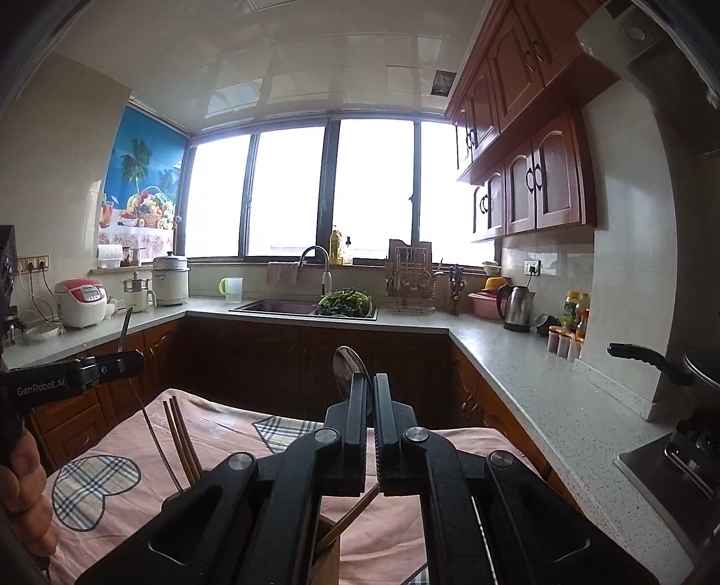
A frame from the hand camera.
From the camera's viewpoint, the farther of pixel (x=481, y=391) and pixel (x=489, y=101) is pixel (x=489, y=101).
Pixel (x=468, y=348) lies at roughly 95.4 cm from the camera.
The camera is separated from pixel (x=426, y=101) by 155.4 cm.
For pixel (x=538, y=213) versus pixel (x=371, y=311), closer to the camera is pixel (x=538, y=213).
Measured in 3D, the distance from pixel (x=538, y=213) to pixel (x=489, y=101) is 64.1 cm.
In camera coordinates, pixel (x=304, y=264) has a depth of 181.1 cm.
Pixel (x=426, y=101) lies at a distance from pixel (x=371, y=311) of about 156.3 cm.
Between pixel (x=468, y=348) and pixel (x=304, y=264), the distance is 124.0 cm.
